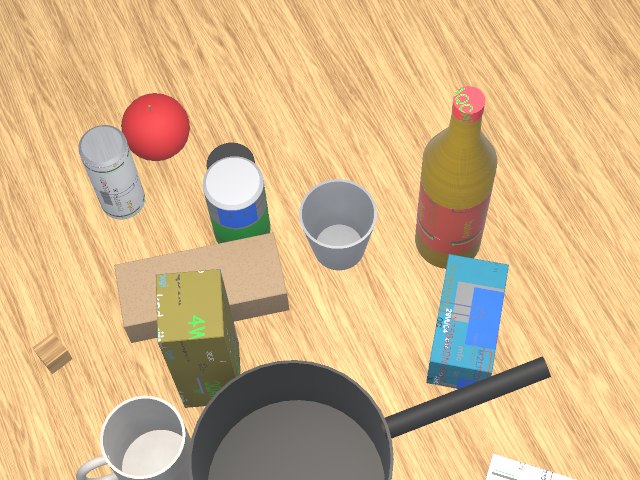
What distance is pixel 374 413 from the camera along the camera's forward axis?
1.22 metres

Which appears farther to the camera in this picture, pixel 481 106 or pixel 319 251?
pixel 319 251

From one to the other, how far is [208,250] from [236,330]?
9.6cm

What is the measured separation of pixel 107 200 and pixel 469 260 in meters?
0.41

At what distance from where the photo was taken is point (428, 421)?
1.19 m

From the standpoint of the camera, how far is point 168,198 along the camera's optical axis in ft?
4.72

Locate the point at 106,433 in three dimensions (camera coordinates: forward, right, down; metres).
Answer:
(1.214, -0.213, 0.193)

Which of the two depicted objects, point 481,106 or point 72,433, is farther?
point 72,433

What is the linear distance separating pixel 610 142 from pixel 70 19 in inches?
27.33

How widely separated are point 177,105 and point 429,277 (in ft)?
1.17

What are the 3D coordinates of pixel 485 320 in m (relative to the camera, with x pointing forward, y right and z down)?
(1.285, 0.175, 0.085)

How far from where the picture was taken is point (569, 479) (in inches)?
49.63

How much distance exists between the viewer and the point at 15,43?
154.2 cm

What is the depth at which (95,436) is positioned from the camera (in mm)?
1316

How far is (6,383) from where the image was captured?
1345 mm

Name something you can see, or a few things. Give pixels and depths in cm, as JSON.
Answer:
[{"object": "can", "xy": [112, 171], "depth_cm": 132.3}]

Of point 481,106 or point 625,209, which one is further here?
point 625,209

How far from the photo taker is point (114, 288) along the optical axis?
1.39m
